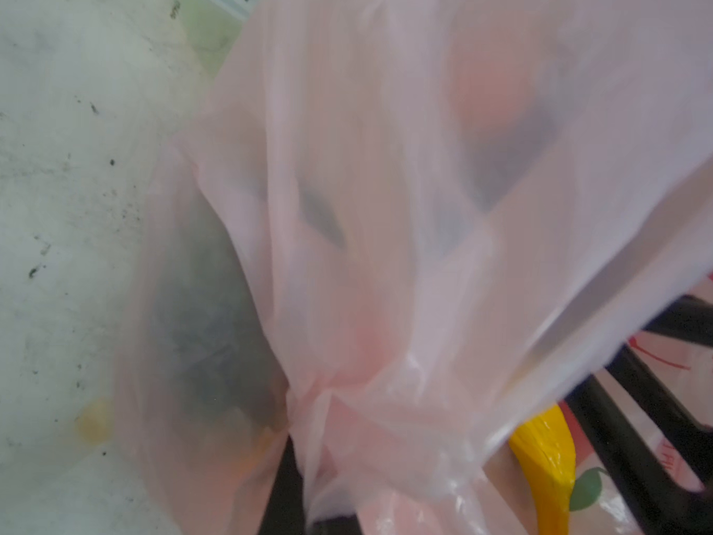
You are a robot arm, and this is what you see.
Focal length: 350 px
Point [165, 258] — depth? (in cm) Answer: 12.0
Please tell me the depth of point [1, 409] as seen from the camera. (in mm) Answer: 93
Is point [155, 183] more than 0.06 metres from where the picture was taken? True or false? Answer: true
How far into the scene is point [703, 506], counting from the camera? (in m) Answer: 0.092
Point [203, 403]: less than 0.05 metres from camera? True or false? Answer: false
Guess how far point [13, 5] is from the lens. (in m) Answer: 0.100
